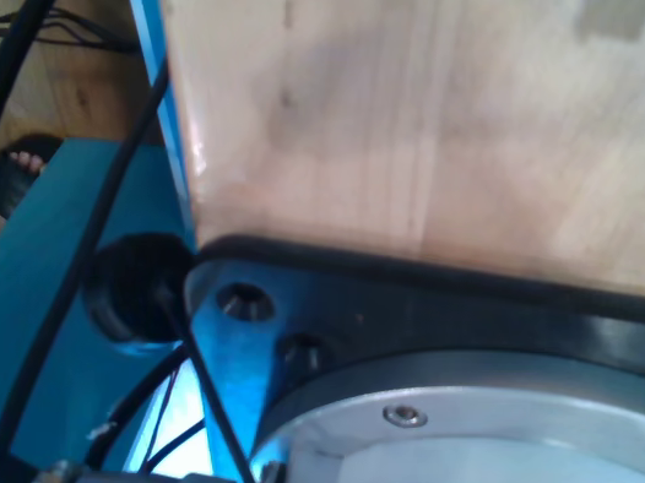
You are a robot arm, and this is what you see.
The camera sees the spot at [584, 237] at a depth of 11.6 cm.
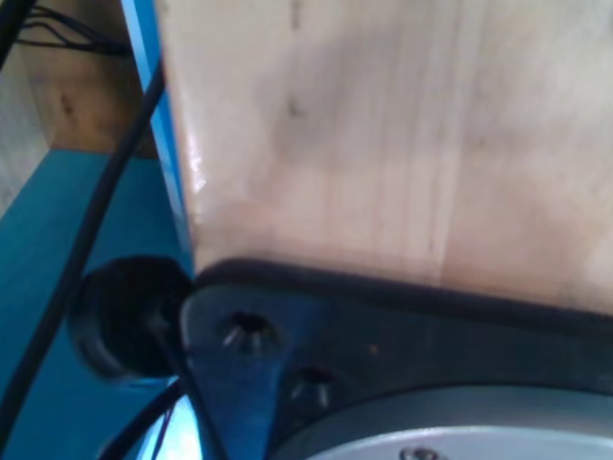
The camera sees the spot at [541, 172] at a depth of 10.8 cm.
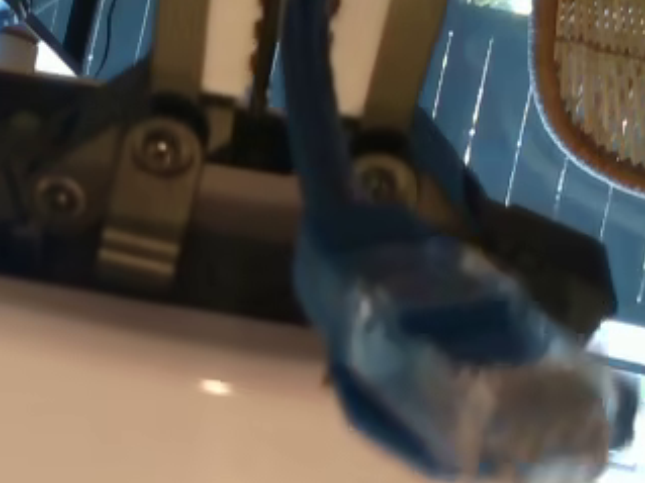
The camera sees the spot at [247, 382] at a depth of 16.3 cm.
